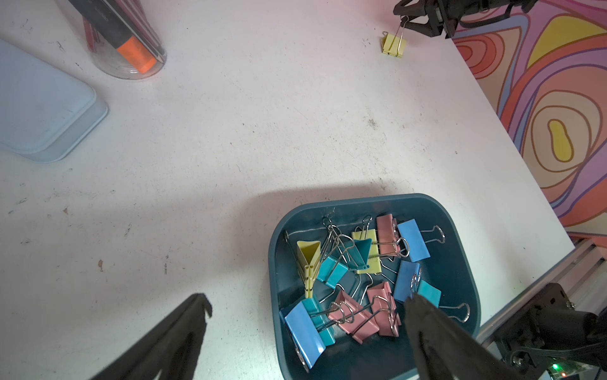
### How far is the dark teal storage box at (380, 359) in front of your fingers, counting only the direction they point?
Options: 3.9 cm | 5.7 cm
5.7 cm

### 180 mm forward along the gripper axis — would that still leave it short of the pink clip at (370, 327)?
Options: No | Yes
No

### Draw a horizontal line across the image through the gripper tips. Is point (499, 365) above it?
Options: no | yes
no

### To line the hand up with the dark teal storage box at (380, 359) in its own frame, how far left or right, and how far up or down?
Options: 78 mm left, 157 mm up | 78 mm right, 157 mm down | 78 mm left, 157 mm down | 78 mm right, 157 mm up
78 mm right, 157 mm down

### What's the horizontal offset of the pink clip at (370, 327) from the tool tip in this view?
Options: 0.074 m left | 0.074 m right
0.074 m right

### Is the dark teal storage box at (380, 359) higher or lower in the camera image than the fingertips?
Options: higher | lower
lower

